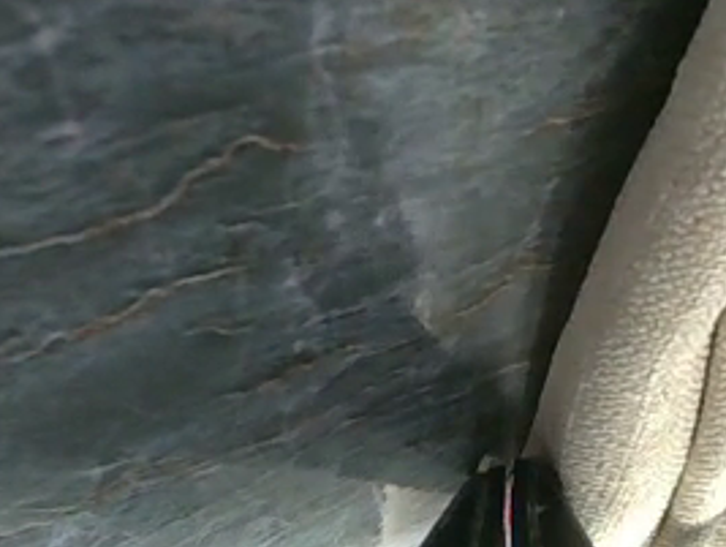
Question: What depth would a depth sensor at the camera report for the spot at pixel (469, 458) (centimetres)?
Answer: 13.6 cm

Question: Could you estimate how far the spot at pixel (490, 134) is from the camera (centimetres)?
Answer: 8.3 cm

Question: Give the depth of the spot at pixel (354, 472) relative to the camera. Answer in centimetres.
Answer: 11.7 cm

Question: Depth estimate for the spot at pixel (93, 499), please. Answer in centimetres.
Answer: 8.8 cm

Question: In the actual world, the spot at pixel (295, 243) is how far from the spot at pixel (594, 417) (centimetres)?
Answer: 5.4 cm

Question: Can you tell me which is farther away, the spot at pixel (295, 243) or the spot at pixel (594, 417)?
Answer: the spot at pixel (594, 417)

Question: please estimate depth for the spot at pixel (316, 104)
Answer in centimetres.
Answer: 6.9 cm

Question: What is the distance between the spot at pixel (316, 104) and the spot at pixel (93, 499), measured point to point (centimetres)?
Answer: 4.0 cm

